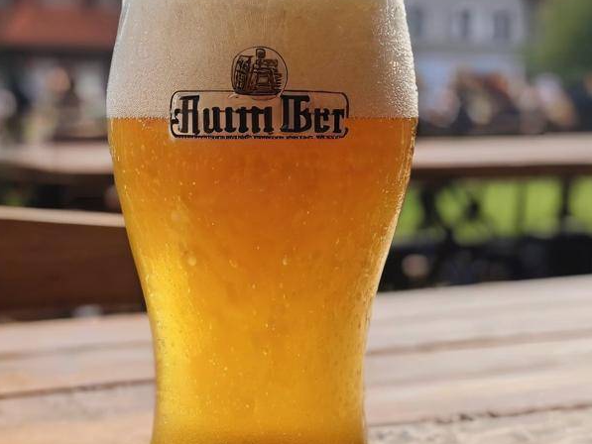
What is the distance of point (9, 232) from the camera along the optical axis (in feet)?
4.07

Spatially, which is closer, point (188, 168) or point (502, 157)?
point (188, 168)

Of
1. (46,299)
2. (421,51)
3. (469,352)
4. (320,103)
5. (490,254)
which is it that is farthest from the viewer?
(421,51)

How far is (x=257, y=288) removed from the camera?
2.25 feet

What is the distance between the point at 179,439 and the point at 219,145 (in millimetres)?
194

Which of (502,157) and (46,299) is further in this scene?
(502,157)

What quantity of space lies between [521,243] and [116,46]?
4460 mm

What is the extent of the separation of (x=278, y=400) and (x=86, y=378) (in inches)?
13.1

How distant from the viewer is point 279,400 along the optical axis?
70 cm

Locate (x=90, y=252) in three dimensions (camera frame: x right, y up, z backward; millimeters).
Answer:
(-239, -35, -1289)

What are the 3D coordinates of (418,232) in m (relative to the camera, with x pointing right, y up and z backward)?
(0.72, -0.06, -6.29)

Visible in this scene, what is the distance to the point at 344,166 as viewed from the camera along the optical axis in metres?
0.67

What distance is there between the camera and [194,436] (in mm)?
700

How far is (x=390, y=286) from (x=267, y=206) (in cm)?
421

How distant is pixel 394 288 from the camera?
16.1 feet

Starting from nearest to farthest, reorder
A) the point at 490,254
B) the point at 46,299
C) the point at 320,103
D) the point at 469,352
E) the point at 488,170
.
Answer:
the point at 320,103, the point at 469,352, the point at 46,299, the point at 488,170, the point at 490,254

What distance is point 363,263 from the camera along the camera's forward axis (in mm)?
726

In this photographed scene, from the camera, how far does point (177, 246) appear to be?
0.70 metres

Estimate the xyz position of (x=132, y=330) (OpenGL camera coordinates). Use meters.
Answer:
(-0.18, -0.12, -1.19)

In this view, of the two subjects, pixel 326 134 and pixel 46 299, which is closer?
pixel 326 134

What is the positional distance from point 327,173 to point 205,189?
0.25ft

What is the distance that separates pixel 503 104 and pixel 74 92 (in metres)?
6.48

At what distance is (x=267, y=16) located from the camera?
2.16ft
